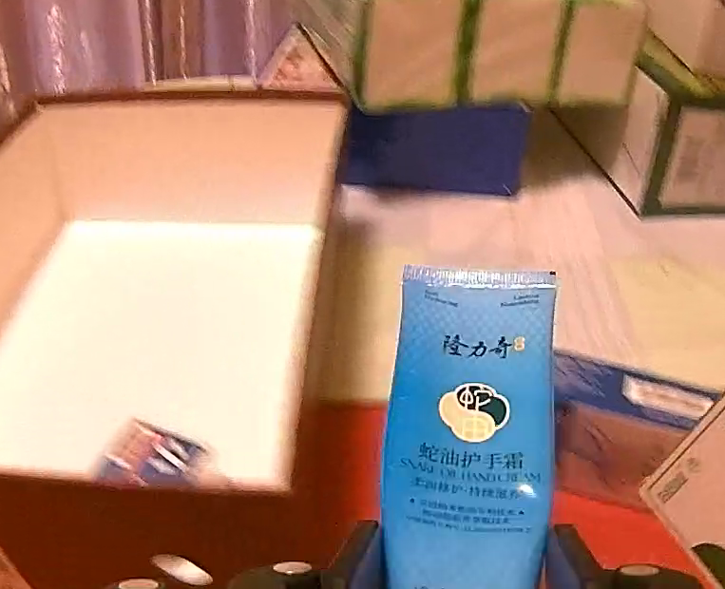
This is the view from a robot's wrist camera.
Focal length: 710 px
Checking: how far is the spot at pixel [211, 32] from my camera right now? A rough figure will do.
1596 mm

How far is the spot at pixel [243, 67] from me, looking through this camera? A rough figure will do.
1656 mm

which one is more distant the spot at pixel [284, 208] or the spot at pixel [562, 503]
the spot at pixel [284, 208]

Is the spot at pixel [256, 491] at less than 100 mm from the camera? (yes/no)
no

